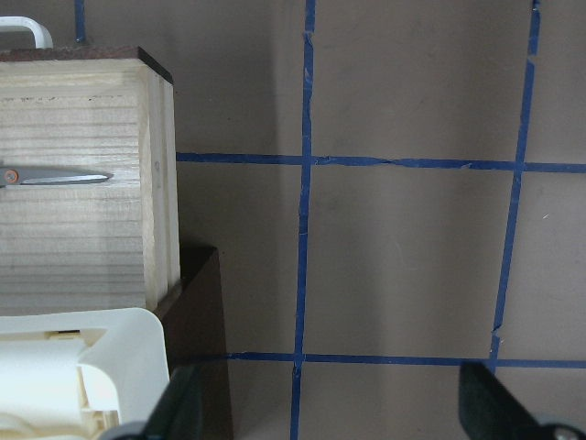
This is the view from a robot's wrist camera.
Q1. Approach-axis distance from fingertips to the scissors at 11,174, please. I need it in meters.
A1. About 0.208 meters

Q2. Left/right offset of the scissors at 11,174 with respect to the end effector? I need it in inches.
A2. Left by 10.0 inches

